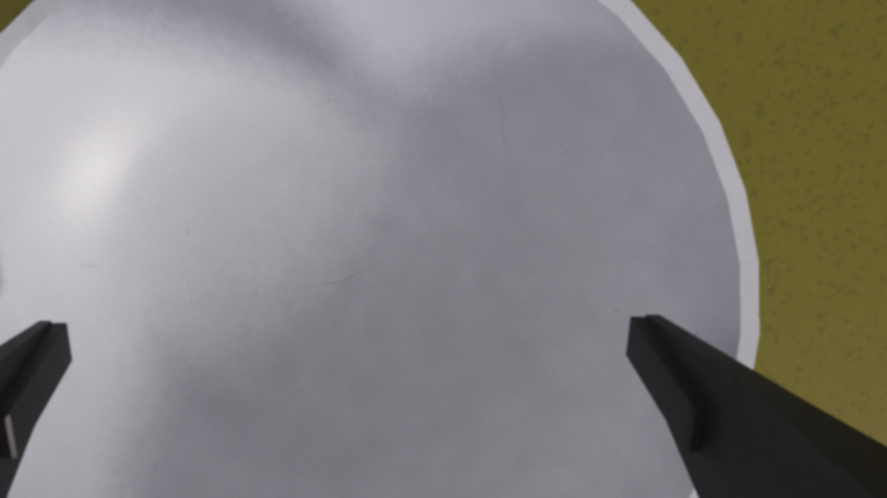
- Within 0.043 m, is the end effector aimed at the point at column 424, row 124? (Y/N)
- Y
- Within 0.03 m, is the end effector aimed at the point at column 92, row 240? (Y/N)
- N
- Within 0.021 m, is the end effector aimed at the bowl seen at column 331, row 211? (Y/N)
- Y
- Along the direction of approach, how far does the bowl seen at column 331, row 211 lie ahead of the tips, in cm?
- 2.9 cm
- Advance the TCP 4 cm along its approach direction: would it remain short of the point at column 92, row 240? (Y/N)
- N
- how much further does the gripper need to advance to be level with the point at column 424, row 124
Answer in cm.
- 3.4 cm
